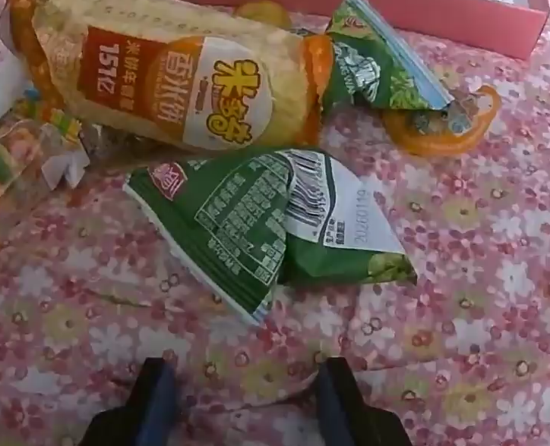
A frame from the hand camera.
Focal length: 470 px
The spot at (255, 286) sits 10.7 cm from the camera.
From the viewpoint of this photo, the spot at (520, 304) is 12.6 cm away.
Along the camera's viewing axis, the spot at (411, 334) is 12.1 cm out.
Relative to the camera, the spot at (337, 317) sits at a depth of 12.3 cm.
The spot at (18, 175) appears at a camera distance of 13.1 cm.
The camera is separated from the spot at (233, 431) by 10.0 cm.
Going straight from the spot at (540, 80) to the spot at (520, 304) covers 11.7 cm.
